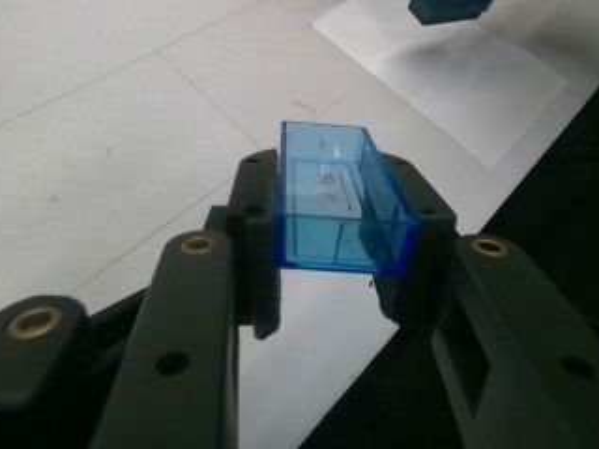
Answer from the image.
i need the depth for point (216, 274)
Close to 2.8 inches.
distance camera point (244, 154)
Somewhere near 8.4 inches.
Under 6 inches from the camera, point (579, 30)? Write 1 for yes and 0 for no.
0
